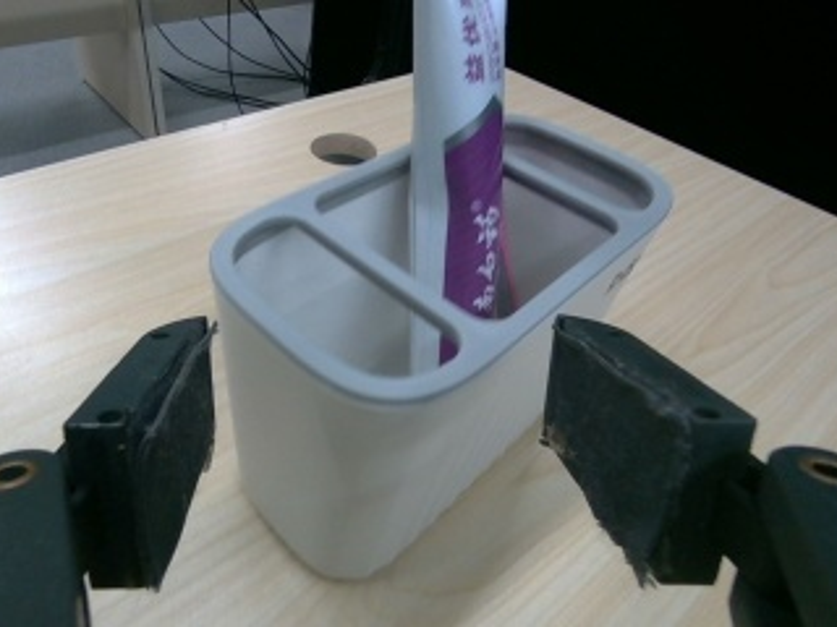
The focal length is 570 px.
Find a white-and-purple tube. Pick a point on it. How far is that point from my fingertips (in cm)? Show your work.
Where the fingertips would meet: at (385, 351), depth ≈ 11.4 cm
White-and-purple tube: at (464, 171), depth ≈ 17.5 cm
Forward = object depth − fingertip depth = 17.5 − 11.4 = 6.1 cm
Right of the fingertips ≈ 2.9 cm
Down from the fingertips ≈ -5.2 cm
Straight-line distance = √(forward² + right² + down²) = √(6.1² + 2.9² + (-5.2)²) = 8.5 cm
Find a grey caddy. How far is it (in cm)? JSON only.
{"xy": [398, 393], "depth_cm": 11.8}
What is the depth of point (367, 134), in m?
0.449
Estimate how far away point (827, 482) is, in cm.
6.1
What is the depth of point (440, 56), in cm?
16.3
